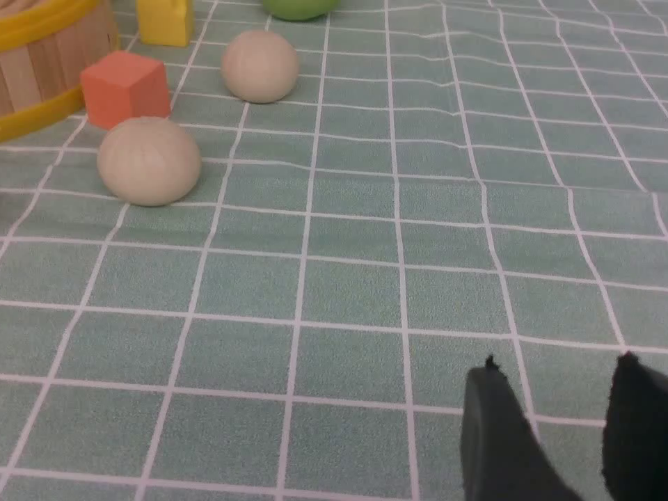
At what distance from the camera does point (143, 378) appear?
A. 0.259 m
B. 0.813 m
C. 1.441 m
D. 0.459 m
A. 0.259 m
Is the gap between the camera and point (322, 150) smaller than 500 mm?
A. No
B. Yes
B. Yes
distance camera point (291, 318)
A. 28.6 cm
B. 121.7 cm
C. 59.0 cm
A. 28.6 cm
